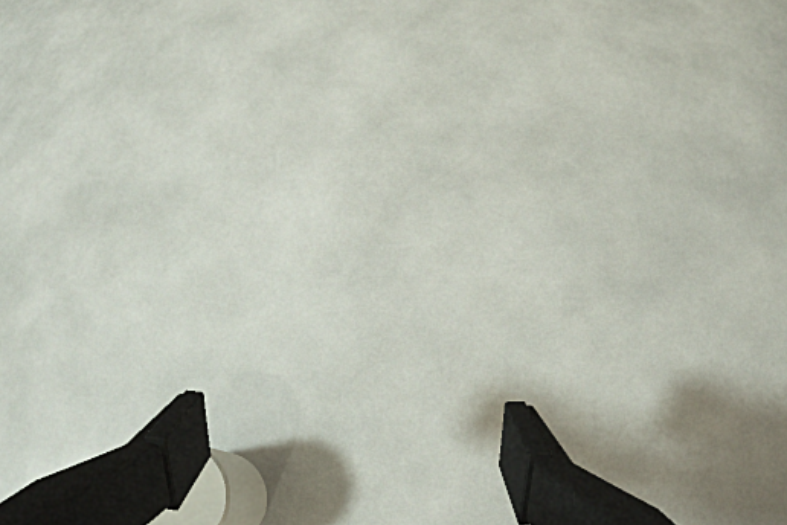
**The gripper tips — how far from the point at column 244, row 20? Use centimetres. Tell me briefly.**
Estimated at 29.2 cm.

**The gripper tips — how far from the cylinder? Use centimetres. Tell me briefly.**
Estimated at 6.7 cm.

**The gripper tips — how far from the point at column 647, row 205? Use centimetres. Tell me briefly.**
Estimated at 17.6 cm.

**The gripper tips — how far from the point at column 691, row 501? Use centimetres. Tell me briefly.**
Estimated at 14.2 cm.

